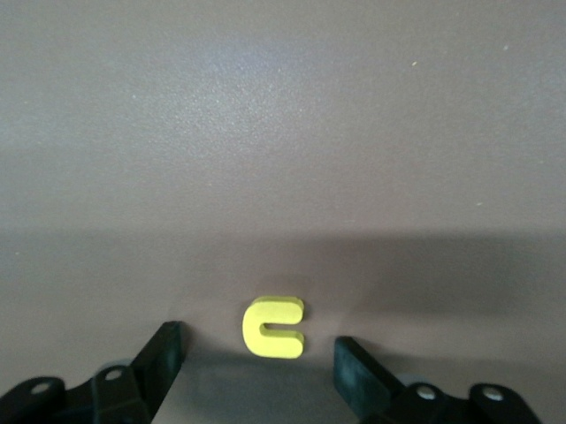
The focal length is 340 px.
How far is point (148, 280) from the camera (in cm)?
15.2
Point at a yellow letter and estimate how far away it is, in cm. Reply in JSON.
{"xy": [268, 309], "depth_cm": 13.8}
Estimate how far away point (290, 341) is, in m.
0.137
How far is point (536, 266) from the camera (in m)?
0.127
